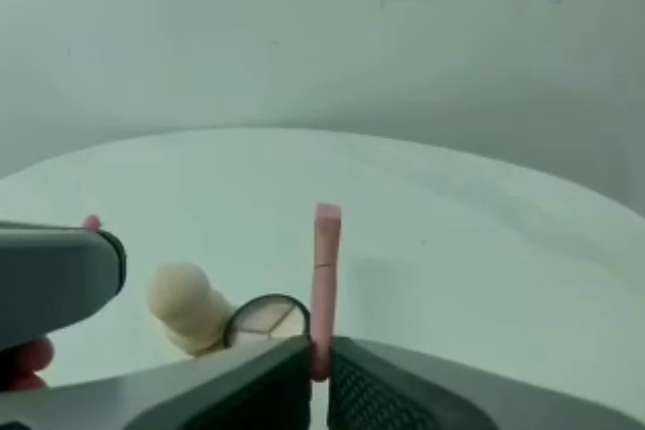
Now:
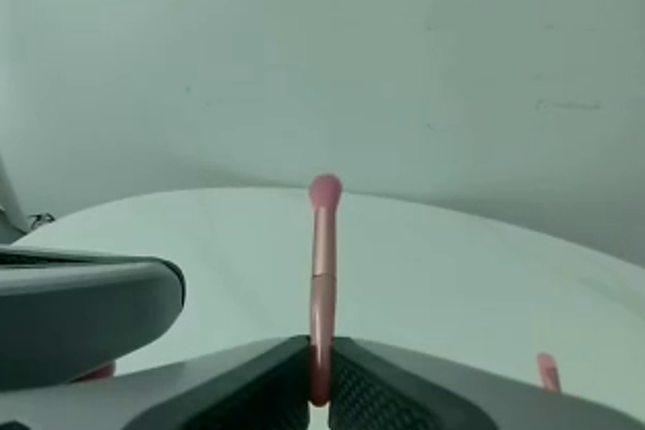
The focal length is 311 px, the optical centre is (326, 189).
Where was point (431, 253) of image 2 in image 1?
[266, 169]
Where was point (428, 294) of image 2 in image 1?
[242, 206]
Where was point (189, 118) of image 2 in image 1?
[75, 79]
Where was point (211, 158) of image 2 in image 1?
[100, 115]
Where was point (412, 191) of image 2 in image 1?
[274, 116]
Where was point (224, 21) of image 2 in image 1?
out of view
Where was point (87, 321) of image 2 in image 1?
on the gripper
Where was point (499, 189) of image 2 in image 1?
[360, 101]
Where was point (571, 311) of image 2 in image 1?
[402, 212]
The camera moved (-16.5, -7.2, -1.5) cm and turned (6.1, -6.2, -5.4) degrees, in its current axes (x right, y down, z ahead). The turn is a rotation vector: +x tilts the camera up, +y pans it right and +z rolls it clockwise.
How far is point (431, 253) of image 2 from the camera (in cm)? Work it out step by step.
Match in image 1: (266, 169)
Lens distortion: small
With the camera's turn undone = (266, 169) rotated by (-6.1, 6.2, 5.4) degrees = (301, 198)
Disparity in x = 301 − 431 = -130 px
Pixels from centre = 301 − 326 = -25 px
Depth = (focal length × move right − pixels from centre × move ahead) / disparity = (311 × (-16.5) − (-25) × (-1.5)) / (-130) = (-5131.5 − 37.5) / (-130) = -5169 / (-130) = 39.8 cm
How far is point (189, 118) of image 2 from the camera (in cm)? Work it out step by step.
Match in image 1: (75, 79)
Lens distortion: too large to triangulate
Depth ≈ 67.9 cm
